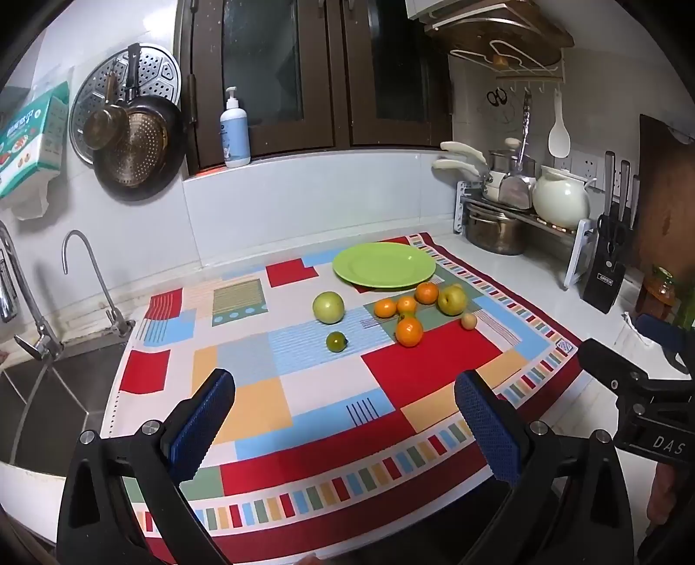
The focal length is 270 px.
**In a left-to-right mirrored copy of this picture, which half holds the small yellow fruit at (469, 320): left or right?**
Left.

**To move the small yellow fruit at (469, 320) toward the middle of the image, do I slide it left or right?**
Left.

